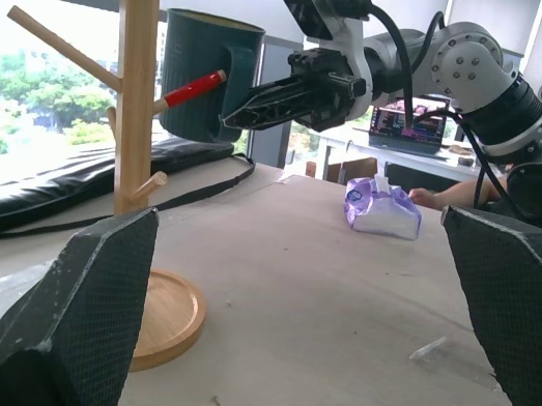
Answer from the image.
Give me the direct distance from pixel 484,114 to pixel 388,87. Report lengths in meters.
Estimated: 0.09m.
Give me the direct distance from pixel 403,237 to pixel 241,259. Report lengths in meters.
Estimated: 0.25m.
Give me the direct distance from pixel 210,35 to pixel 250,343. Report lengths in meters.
Estimated: 0.23m.
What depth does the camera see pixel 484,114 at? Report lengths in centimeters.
Depth: 35cm.
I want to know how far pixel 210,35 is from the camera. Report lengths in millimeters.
I'd say 291mm.
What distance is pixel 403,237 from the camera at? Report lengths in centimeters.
Maybe 58cm.
